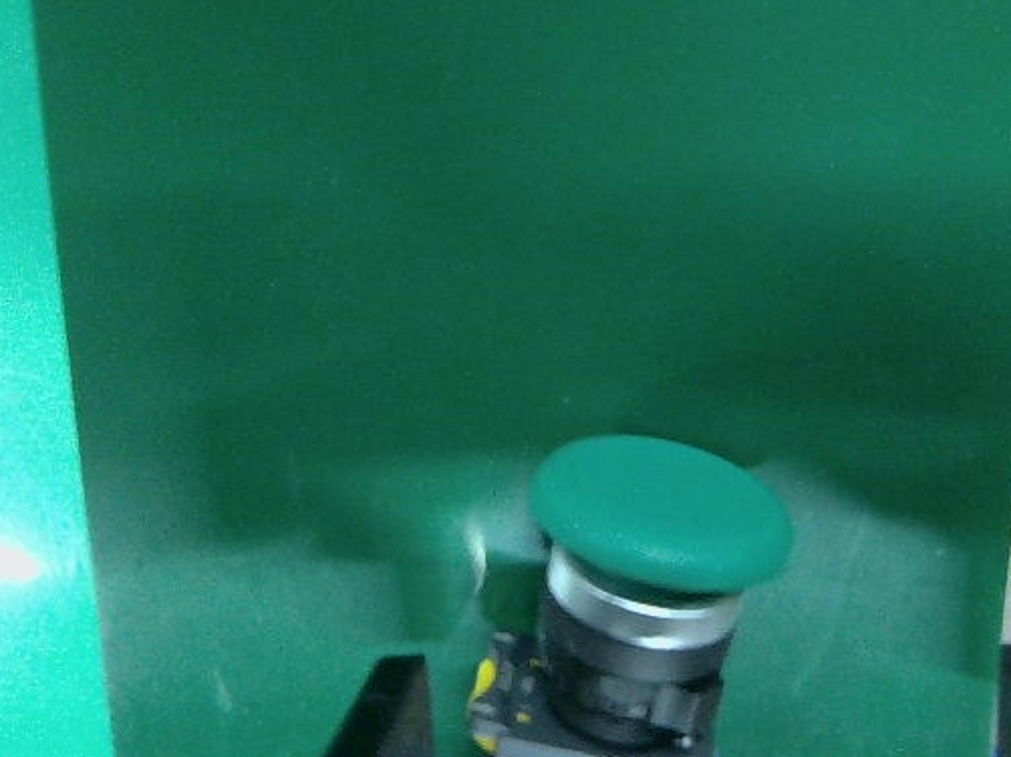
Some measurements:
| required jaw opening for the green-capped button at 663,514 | 2 cm |
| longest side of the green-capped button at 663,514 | 4 cm |
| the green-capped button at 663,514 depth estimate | 14 cm |
